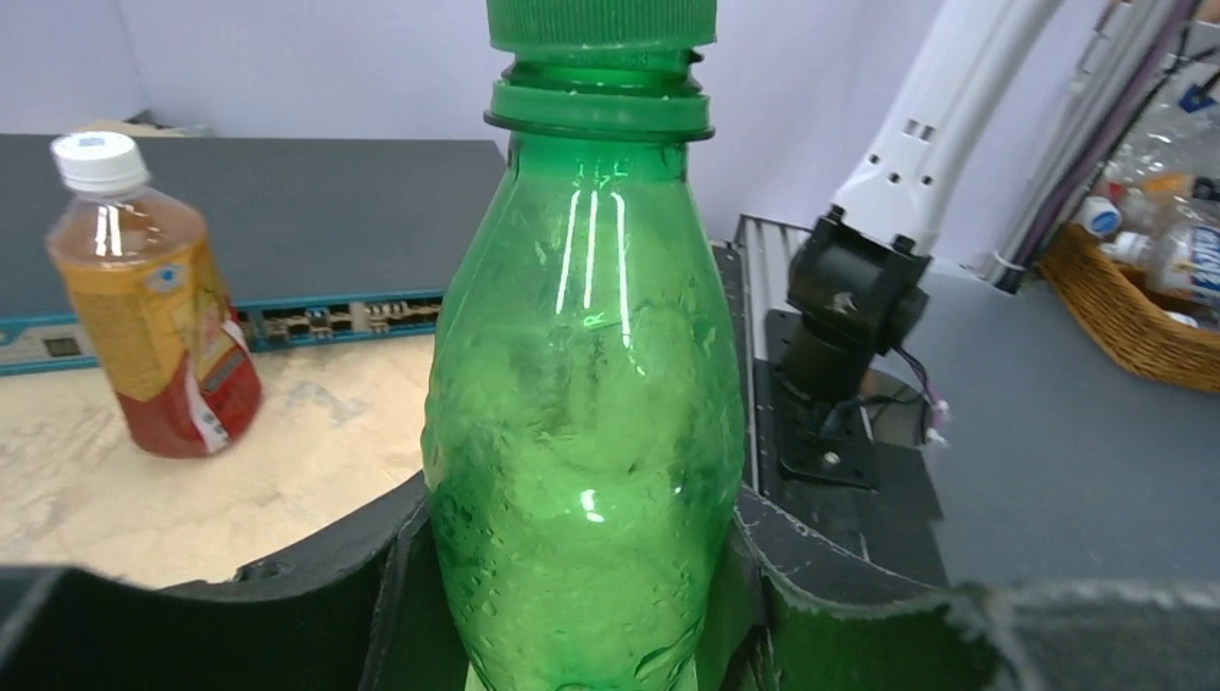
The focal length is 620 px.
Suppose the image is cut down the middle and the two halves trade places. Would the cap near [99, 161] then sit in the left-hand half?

no

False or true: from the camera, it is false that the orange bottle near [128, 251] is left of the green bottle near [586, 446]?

false

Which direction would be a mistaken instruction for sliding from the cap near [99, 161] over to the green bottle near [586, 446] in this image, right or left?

left

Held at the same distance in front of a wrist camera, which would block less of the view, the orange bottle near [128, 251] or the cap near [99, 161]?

the cap

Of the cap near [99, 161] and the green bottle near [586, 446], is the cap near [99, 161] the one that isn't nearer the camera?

yes

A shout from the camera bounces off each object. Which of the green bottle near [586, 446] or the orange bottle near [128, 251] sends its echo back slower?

the orange bottle

